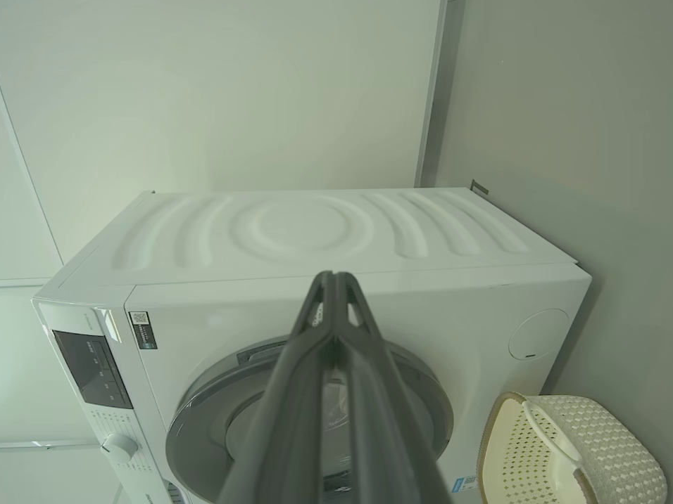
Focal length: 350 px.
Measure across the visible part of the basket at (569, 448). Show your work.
True size ≈ 22.7 cm
Opposite edges: (481, 448), (645, 448)
Size in pixels = 645 − 481 = 164 px
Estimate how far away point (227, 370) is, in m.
0.456
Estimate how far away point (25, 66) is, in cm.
78.5
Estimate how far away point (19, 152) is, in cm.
86.3
